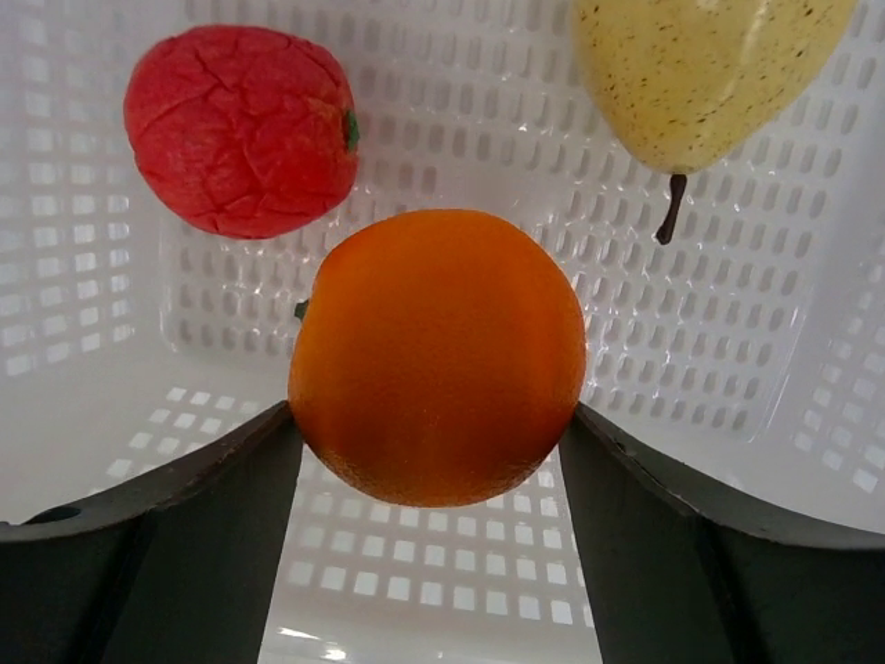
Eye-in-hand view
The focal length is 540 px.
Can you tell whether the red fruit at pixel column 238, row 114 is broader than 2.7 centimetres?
Yes
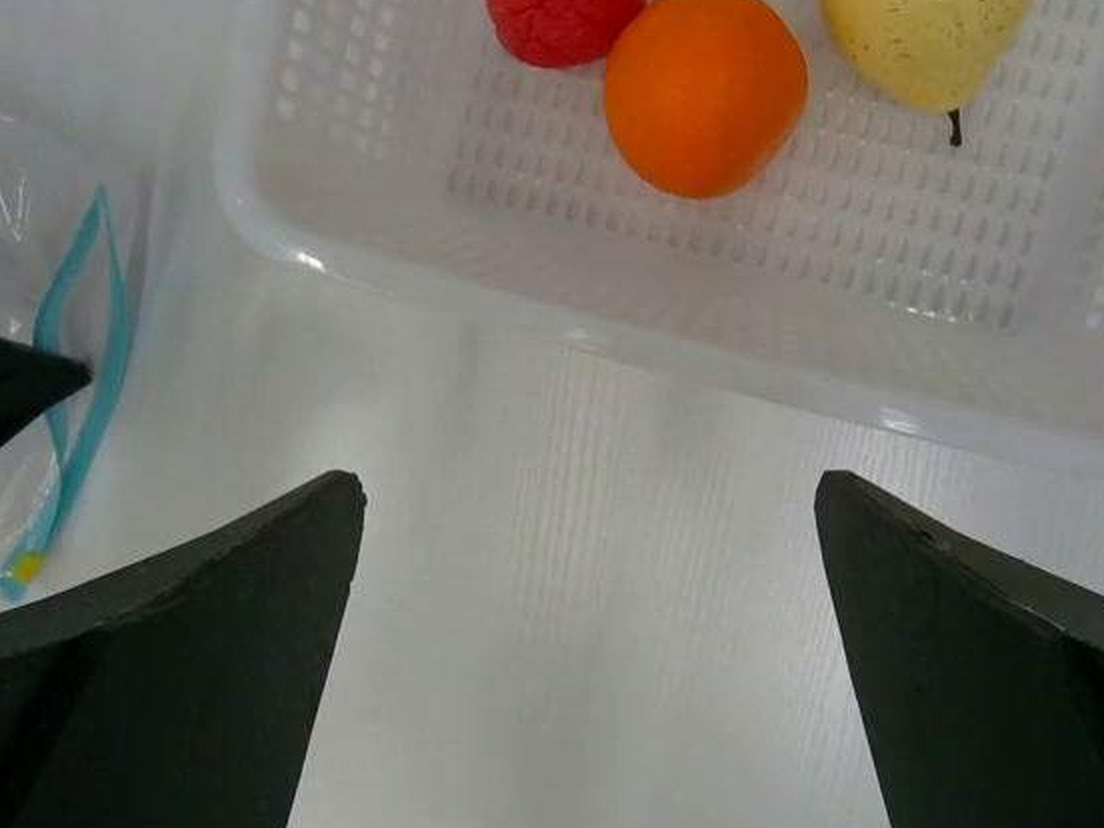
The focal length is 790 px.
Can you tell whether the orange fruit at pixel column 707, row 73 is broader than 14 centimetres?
No
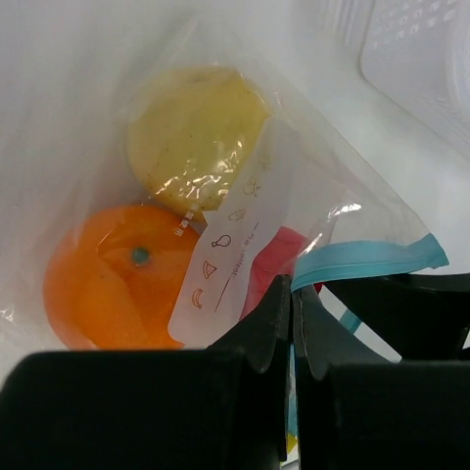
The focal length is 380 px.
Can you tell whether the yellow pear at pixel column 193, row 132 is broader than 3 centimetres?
Yes
